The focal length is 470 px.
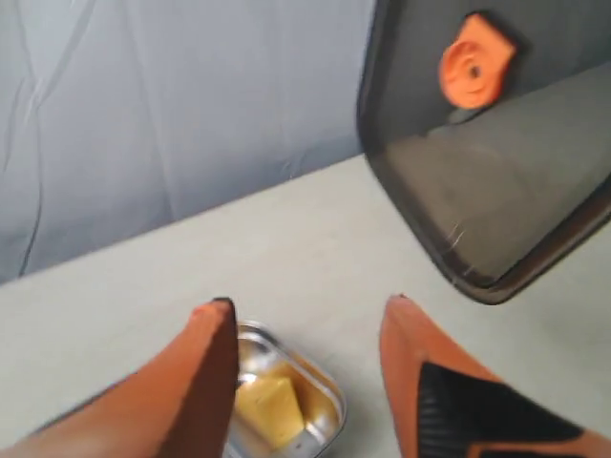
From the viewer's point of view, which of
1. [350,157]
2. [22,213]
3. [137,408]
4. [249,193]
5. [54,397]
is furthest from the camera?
[350,157]

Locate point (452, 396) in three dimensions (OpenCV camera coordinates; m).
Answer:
(0.023, 0.029, 0.074)

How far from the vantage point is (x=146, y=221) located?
30.93 inches

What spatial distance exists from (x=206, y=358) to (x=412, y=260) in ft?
1.92

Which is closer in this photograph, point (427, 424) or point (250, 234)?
point (427, 424)

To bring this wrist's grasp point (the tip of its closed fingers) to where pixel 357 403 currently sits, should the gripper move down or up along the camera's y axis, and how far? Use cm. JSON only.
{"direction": "down", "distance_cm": 14.9}

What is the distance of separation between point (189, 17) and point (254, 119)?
20.9 cm

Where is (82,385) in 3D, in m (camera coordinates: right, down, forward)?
(-0.211, 0.170, 0.452)

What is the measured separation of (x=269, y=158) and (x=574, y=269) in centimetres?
53.7

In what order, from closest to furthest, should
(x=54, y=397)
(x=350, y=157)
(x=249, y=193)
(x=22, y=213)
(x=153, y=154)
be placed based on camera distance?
(x=54, y=397)
(x=22, y=213)
(x=153, y=154)
(x=249, y=193)
(x=350, y=157)

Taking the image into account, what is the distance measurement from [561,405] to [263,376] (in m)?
0.27

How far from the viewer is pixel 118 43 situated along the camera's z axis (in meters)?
0.64

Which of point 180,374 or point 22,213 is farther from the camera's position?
point 22,213

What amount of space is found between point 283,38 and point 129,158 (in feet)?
1.08

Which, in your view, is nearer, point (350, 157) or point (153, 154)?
point (153, 154)

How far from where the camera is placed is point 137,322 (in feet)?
1.74

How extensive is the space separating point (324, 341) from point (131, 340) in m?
0.21

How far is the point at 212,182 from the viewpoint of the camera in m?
0.84

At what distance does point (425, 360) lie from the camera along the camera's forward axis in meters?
0.09

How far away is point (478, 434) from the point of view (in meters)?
0.06

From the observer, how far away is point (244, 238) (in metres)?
0.69

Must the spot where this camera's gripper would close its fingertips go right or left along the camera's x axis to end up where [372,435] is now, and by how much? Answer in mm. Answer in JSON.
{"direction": "right", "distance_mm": 58}

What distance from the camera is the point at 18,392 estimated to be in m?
0.44

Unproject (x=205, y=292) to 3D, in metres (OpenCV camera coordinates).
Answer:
(-0.122, 0.104, 0.581)

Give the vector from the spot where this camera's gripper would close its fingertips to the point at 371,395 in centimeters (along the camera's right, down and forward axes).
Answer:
(6.2, 14.5, 32.7)

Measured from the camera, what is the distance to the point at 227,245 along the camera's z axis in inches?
26.59

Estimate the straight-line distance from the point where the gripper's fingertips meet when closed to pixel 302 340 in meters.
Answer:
0.41
